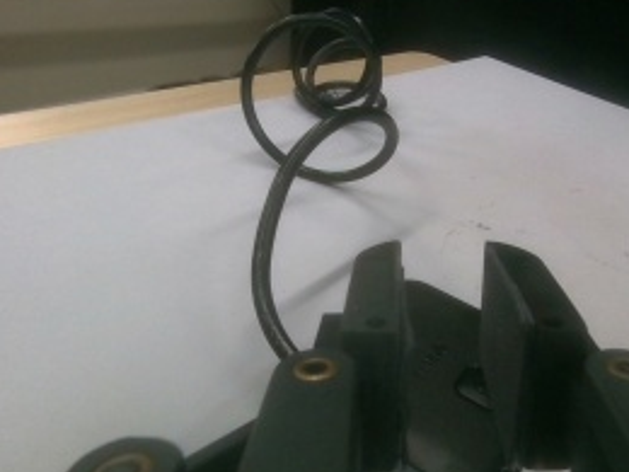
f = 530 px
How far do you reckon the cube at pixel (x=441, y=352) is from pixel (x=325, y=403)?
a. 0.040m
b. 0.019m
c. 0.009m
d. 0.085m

d. 0.085m

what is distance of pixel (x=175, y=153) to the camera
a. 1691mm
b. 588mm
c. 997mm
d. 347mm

d. 347mm

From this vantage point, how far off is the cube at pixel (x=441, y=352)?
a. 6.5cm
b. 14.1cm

b. 14.1cm

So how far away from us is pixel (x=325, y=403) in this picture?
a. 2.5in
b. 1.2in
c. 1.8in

a. 2.5in

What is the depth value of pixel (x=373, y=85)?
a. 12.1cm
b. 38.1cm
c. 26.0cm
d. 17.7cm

b. 38.1cm

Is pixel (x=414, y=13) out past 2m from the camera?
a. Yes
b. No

b. No

